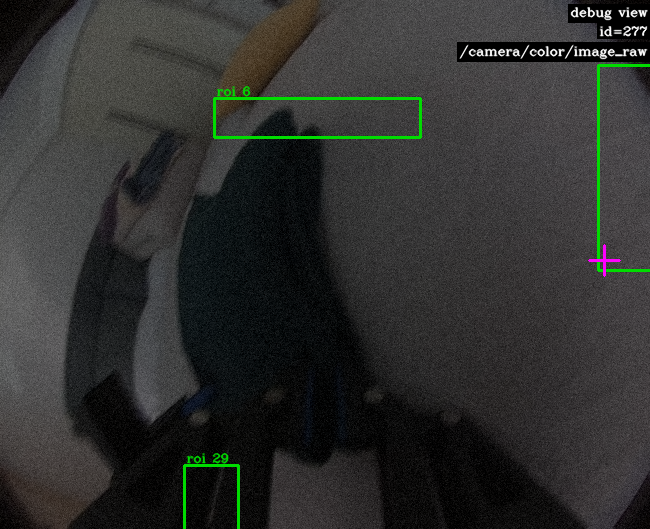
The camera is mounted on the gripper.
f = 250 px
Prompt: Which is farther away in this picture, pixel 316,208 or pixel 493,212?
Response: pixel 316,208

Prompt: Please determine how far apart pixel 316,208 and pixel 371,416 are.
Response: around 136 millimetres

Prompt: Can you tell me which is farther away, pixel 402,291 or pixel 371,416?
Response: pixel 402,291

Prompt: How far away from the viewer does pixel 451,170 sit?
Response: around 97 millimetres

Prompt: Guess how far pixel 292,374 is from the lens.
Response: around 91 millimetres

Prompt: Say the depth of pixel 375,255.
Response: around 123 millimetres

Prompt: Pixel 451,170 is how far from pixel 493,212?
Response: around 31 millimetres

